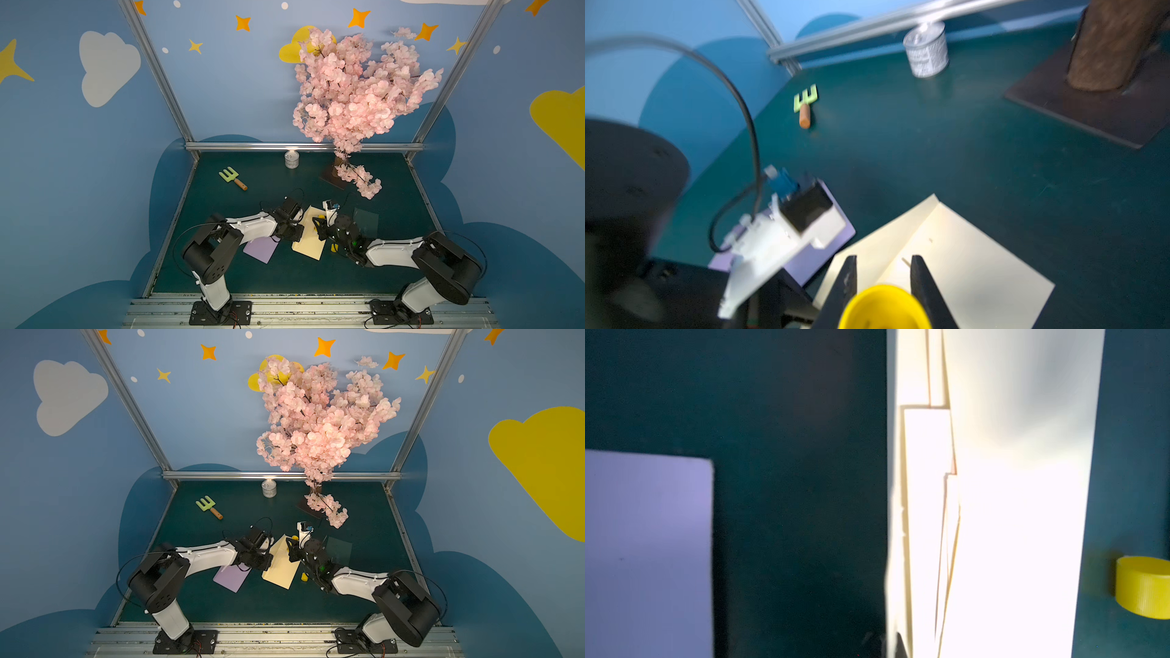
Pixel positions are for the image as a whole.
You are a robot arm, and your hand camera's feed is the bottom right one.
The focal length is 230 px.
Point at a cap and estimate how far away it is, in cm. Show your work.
Position in the image: (1151, 588)
Endpoints: (1144, 617), (1152, 557)
Apparent size = √((1152 - 1144)² + (617 - 557)²) = 61 px
Physical size ≈ 3.3 cm
Distance = focal length × physical size / apparent size = 230 × 3.3 / 61 = 12.4 cm
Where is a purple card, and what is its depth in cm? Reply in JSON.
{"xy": [634, 568], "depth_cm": 7.0}
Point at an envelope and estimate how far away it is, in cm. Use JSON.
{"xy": [1008, 533], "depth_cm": 10.9}
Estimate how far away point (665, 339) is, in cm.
6.6
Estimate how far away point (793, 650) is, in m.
0.09
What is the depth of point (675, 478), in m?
0.07
